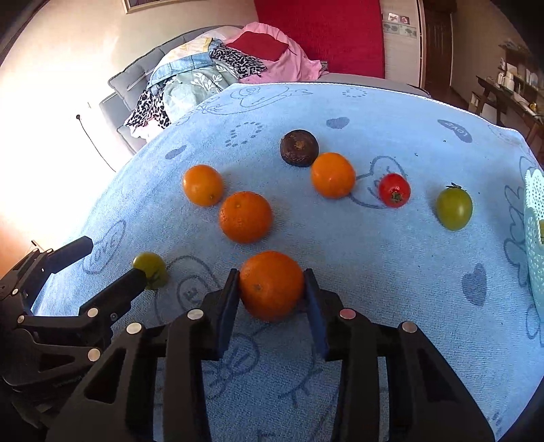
- Dragging the mouse pointer from the red tomato near 394,189 to the dark brown fruit near 299,148 in this image, which way would it move, left or right?
[A] right
[B] left
- B
- From the camera, which is not to the left of the other, the red tomato near 394,189 or the dark brown fruit near 299,148?
[A] the dark brown fruit
[B] the red tomato
- B
- Of the left or right border of the picture, which does the blue towel near 374,258 sit nearer to?
[A] left
[B] right
- B
